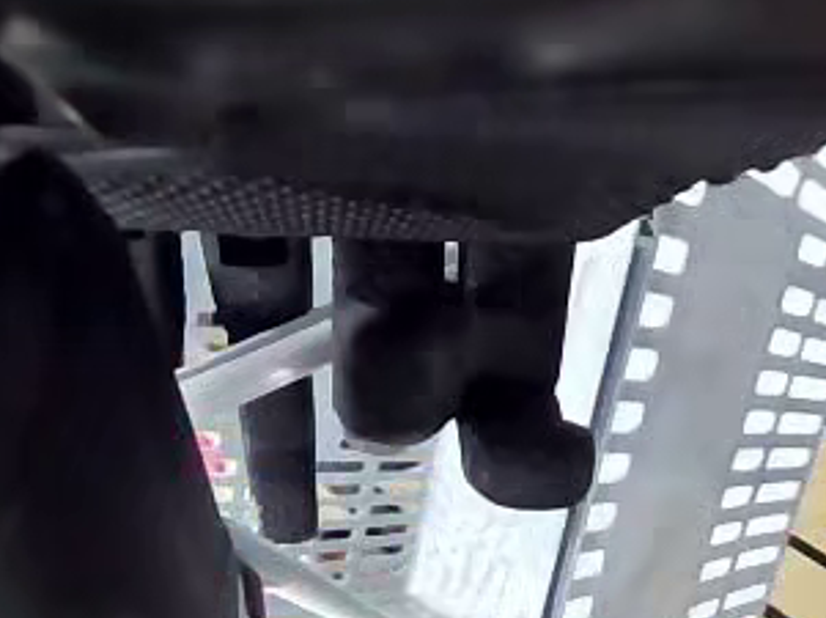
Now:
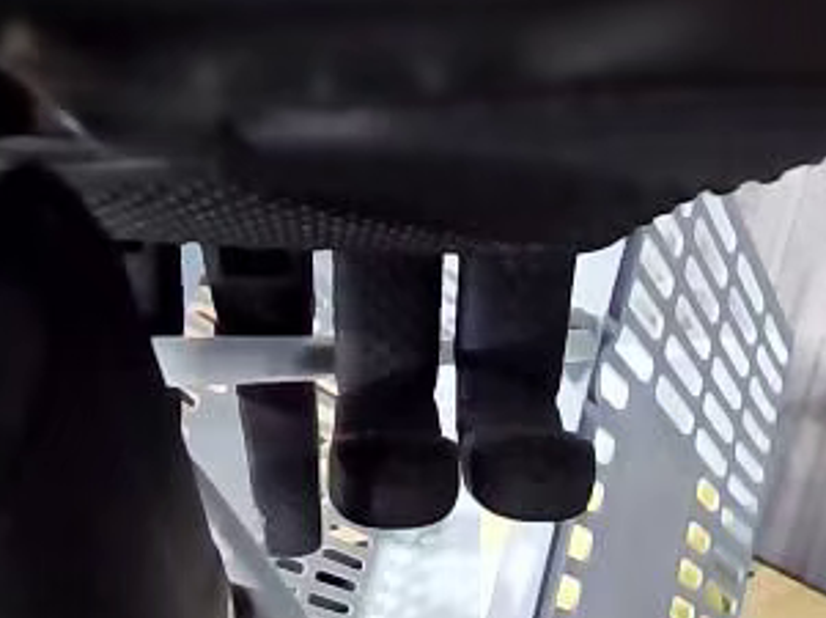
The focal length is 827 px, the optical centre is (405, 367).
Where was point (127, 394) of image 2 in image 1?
on the gripper
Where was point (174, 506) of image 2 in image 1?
on the gripper
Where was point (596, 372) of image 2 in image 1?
hidden
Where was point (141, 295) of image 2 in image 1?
on the gripper
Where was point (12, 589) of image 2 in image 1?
on the gripper
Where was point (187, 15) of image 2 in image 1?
on the gripper
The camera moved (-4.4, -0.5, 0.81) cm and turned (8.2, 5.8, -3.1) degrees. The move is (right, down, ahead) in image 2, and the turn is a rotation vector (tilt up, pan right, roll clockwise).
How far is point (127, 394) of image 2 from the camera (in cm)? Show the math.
In image 1: it moves with the camera, so can't triangulate
Depth ≈ 6.4 cm
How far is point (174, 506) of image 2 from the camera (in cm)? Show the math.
In image 1: it moves with the camera, so can't triangulate
Depth ≈ 7.2 cm
